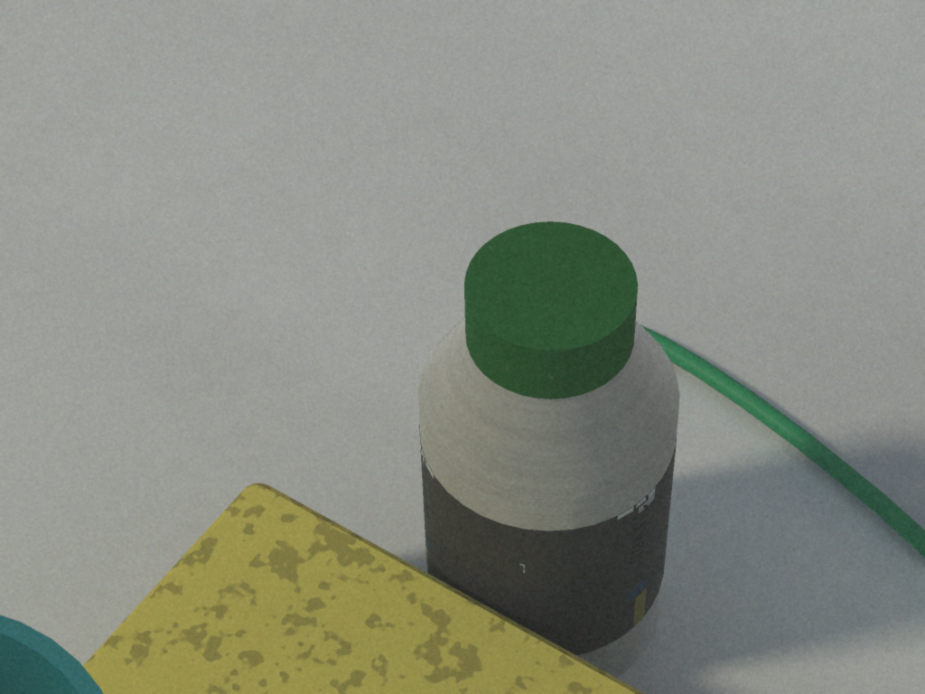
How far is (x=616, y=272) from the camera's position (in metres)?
0.37

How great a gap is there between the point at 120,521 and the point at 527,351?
13.3cm

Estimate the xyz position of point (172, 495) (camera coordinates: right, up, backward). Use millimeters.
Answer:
(-63, -32, -457)

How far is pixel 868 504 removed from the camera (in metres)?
0.45

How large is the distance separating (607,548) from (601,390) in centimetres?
3.5

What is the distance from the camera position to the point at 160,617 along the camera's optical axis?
15.50 inches

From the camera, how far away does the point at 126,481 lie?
0.46 meters

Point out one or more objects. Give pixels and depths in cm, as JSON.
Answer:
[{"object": "bottle", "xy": [552, 444], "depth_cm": 36.8}]

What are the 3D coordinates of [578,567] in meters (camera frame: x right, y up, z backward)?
(0.021, -0.040, -0.388)

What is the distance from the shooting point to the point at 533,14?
557 millimetres

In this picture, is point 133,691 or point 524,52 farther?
point 524,52

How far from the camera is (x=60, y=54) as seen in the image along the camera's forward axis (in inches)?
21.68

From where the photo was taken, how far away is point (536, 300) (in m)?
0.36

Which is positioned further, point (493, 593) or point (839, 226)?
point (839, 226)

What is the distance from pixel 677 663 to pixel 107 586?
12.0 centimetres

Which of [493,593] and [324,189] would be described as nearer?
[493,593]

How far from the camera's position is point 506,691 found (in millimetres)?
382

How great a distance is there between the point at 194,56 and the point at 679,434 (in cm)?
17.3
